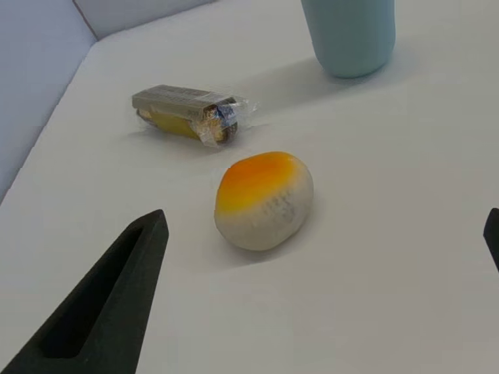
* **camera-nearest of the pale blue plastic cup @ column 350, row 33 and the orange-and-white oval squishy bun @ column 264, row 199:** orange-and-white oval squishy bun
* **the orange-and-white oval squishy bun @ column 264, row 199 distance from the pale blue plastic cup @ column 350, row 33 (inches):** 6.7
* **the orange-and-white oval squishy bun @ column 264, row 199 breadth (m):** 0.058
